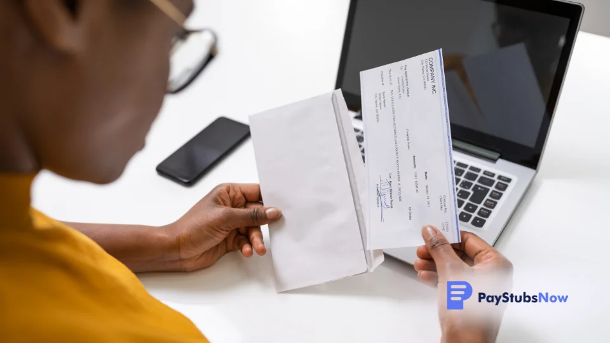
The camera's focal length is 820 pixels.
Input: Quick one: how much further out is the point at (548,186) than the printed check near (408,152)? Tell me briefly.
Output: Roughly 19.0 cm.
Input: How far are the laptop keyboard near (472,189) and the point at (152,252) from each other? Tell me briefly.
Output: Somewhere around 39.7 cm.
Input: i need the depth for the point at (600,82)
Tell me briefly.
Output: Approximately 125.9 cm.
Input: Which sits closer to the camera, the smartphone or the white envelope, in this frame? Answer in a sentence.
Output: The closer one is the white envelope.
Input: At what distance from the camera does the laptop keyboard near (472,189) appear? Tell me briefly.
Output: Close to 102.3 cm.
